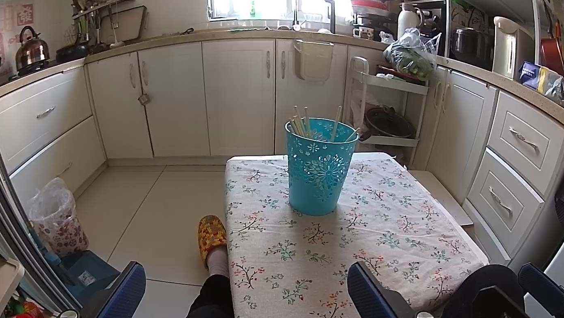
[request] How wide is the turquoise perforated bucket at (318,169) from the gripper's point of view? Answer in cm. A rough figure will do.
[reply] 11 cm
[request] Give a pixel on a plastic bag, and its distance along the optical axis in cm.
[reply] (55,214), 77 cm
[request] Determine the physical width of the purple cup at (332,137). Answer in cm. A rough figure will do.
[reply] There isn't a purple cup in this view.
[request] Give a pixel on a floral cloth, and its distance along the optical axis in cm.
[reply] (332,263), 37 cm
